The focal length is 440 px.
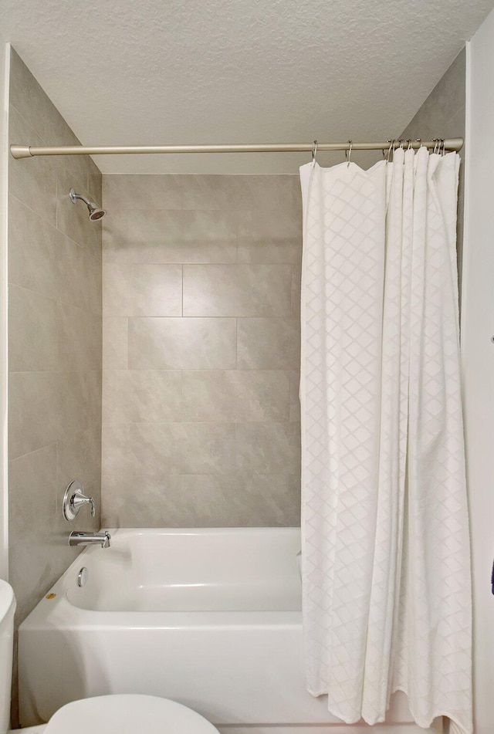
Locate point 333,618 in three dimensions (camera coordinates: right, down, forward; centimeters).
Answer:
(27, 77, 135)

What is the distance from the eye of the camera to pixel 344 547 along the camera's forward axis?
1.35 metres

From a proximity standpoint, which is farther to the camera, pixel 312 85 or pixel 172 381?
pixel 172 381

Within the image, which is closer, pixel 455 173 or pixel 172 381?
pixel 455 173

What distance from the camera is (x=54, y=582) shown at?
5.76 ft

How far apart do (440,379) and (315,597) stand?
2.59 feet

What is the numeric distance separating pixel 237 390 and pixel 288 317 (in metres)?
0.49

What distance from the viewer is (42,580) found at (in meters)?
1.64

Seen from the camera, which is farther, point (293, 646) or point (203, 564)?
point (203, 564)

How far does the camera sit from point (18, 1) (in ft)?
4.06

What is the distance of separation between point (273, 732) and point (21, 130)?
2.20 metres

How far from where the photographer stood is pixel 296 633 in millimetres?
1454

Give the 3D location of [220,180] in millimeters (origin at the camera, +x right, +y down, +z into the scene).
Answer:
(-146, -1024, 2414)

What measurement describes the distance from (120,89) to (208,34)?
465 millimetres

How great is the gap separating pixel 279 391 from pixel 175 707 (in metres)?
1.51

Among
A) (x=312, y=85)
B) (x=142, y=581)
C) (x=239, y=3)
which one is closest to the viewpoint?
(x=239, y=3)

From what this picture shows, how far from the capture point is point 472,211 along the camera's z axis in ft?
4.47

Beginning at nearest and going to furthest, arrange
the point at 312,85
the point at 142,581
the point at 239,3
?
the point at 239,3 → the point at 312,85 → the point at 142,581

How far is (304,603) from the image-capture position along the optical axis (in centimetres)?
139

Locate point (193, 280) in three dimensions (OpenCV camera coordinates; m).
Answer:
(-0.29, -0.47, 2.41)

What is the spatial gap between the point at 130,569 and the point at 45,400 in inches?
44.2

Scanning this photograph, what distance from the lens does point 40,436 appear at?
64.3 inches

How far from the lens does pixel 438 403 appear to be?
4.47 feet
